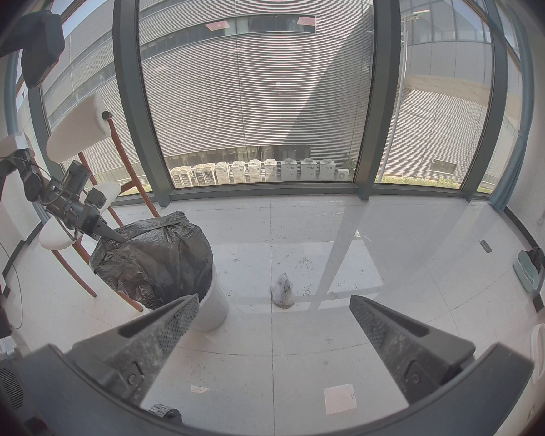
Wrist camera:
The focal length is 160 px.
Would you say the spot at pixel x=182, y=165 sits under 200 cm away from the camera?

yes

Would you say the spot at pixel x=391, y=278 sits under 26 cm away from the camera?

no

Would you say the spot at pixel x=358, y=345 sits under 70 cm away from the camera?

yes

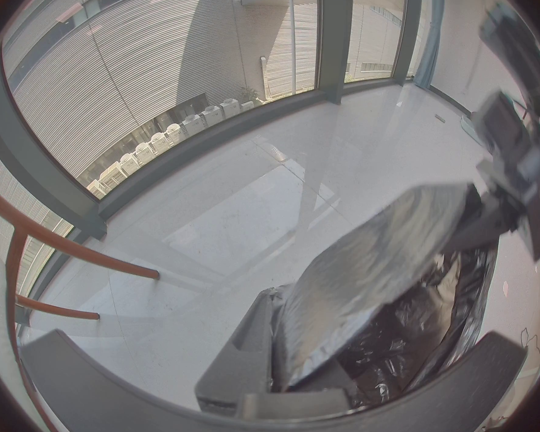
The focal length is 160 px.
Would you say the spot at pixel x=320, y=232 sits under 97 cm away from the camera?

yes

Would you say the spot at pixel x=322, y=163 sits under 40 cm away from the camera?

no

Would you say the spot at pixel x=210, y=280 sits under 20 cm away from the camera?

no

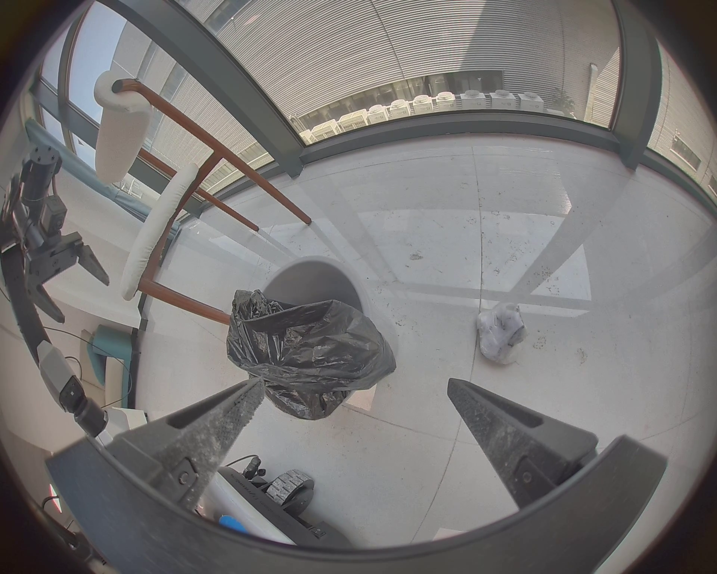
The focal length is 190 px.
Would you say the spot at pixel x=434, y=336 sits under 50 cm away from the camera?

yes

Would you say the spot at pixel x=379, y=301 sits under 80 cm away from the camera?

yes

Would you say the spot at pixel x=490, y=356 sits under 10 cm away from the camera?

no

